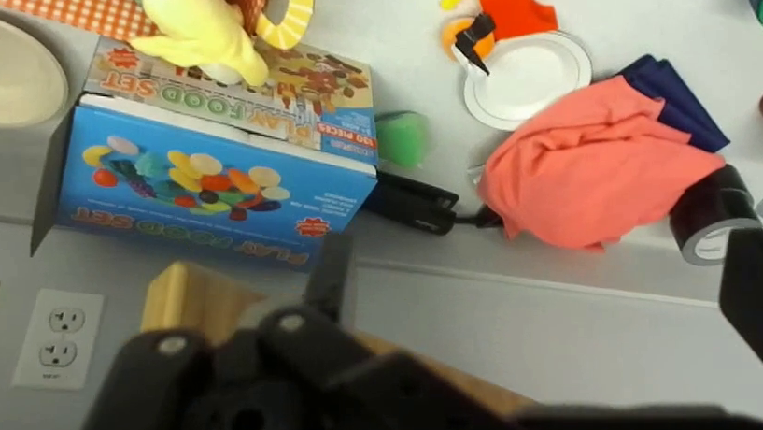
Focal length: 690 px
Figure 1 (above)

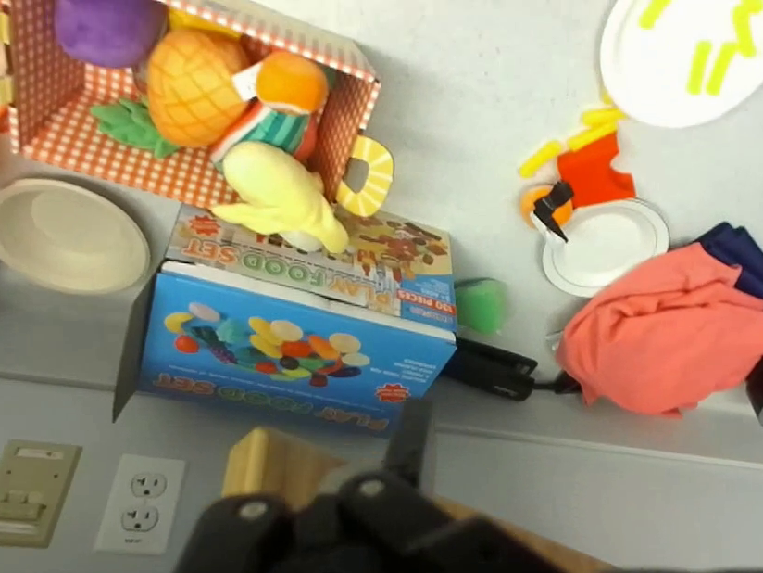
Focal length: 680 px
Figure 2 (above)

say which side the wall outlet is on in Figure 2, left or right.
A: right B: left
B
